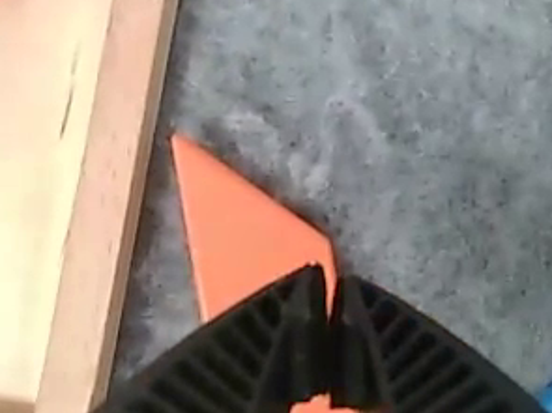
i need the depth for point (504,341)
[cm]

From where the picture was taken, point (504,341) is about 16.3 cm away.

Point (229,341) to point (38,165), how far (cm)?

The actual distance between point (229,341) and point (38,165) is close to 7.3 cm.

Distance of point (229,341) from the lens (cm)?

Relative to the camera, point (229,341) sits at a depth of 11.2 cm.

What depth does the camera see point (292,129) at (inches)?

The z-distance from the camera to point (292,129) is 6.5 in.

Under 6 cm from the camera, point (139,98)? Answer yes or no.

No.

